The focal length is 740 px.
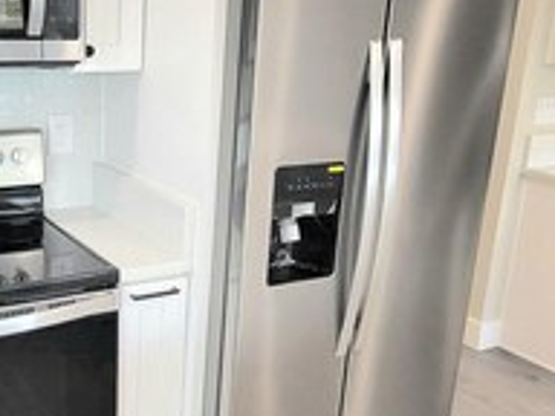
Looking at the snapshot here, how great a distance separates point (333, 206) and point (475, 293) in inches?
73.3

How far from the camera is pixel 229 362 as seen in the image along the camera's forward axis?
190 centimetres

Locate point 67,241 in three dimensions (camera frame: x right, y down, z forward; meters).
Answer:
(-0.56, 0.09, 1.90)

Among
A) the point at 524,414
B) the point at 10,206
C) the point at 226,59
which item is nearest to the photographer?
the point at 226,59

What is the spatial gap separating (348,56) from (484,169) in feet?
2.06

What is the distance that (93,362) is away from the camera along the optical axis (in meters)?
1.73

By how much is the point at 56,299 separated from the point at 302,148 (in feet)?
2.21

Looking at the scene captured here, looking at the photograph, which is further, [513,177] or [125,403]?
[513,177]

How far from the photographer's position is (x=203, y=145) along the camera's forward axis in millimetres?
1801

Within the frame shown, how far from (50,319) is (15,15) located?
0.71 metres

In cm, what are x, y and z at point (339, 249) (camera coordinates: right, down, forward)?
(14, 11, 195)

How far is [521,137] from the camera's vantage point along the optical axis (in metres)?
3.38

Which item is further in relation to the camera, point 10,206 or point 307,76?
point 10,206

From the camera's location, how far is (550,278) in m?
3.40

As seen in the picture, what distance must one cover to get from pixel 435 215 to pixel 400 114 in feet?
1.16

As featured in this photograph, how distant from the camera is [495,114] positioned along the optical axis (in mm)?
2160

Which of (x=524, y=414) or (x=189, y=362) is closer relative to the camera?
(x=189, y=362)

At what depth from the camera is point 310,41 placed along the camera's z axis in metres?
1.72

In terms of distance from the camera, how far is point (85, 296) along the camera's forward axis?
1.65 metres

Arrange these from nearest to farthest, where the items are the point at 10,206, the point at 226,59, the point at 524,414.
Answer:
the point at 226,59 < the point at 10,206 < the point at 524,414

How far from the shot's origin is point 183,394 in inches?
78.1

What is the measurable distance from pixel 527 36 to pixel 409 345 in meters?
1.64

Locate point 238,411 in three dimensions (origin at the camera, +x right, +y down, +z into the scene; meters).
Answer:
(-0.11, 0.53, 1.93)
